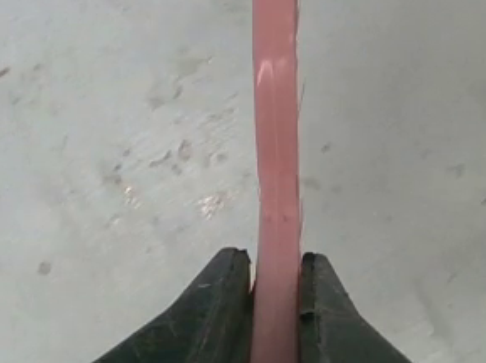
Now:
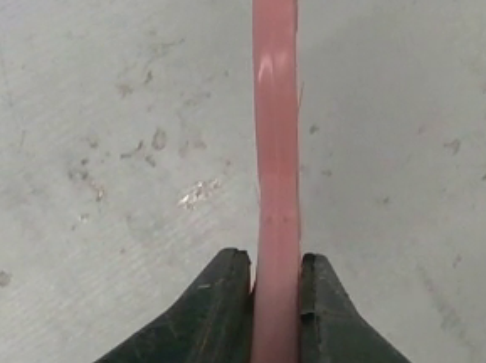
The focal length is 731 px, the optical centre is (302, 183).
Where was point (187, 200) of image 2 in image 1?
[208, 207]
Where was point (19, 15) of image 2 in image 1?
[64, 29]
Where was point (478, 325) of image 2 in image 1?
[466, 337]
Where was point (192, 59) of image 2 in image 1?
[218, 77]
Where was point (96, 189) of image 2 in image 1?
[127, 192]
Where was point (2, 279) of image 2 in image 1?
[43, 268]
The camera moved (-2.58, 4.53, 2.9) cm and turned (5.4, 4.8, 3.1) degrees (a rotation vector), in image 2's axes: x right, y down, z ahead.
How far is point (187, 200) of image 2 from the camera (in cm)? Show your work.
In image 1: (208, 207)
Lens distortion: small
With the camera's turn undone = (208, 207) rotated by (-5.4, -4.8, -3.1) degrees = (147, 284)
Parallax in y = 284 - 200 = 84 px
Pixels from centre = 284 - 183 = 101 px
Depth = (focal length · move down - pixels from centre · move ahead) / parallax = (731 · 4.53 - 101 · 2.9) / 84 = (3311.43 - 292.9) / 84 = 3018.53 / 84 = 35.9 cm
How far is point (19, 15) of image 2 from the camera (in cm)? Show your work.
In image 1: (64, 29)
Lens distortion: small
With the camera's turn undone = (64, 29) rotated by (-5.4, -4.8, -3.1) degrees = (-8, 111)
Parallax in y = 111 - 15 = 96 px
Pixels from centre = 111 - 183 = -72 px
Depth = (focal length · move down - pixels from centre · move ahead) / parallax = (731 · 4.53 - (-72) · 2.9) / 96 = (3311.43 - (-208.8)) / 96 = 3520.23 / 96 = 36.7 cm
